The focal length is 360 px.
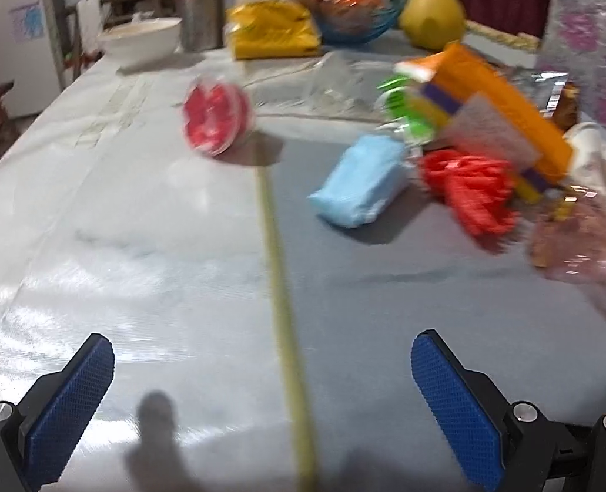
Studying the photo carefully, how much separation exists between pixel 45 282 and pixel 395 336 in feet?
0.56

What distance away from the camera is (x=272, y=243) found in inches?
7.27

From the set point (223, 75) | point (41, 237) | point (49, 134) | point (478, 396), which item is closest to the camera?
point (478, 396)

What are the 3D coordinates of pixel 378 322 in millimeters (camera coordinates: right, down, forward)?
(34, 33, 154)

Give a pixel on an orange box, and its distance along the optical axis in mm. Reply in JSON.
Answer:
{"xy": [498, 104], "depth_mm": 176}

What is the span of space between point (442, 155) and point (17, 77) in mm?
2683

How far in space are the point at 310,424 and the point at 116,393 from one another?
7.4 cm

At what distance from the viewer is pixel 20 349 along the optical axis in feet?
0.40

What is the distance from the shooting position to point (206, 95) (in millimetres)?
227

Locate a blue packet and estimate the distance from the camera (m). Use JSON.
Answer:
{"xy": [360, 189], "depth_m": 0.183}

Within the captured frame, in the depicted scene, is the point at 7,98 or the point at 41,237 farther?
the point at 7,98

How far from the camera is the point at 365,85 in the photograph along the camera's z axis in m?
0.38

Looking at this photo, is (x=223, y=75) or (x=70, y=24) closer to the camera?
(x=223, y=75)

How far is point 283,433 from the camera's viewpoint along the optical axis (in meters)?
0.12

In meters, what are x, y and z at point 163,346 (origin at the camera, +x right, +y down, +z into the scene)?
(-0.056, 0.041, 0.136)

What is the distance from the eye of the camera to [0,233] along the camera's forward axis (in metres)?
0.17

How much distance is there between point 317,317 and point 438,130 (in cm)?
14.1

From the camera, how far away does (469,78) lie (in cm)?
17.6

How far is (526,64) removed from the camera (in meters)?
0.72
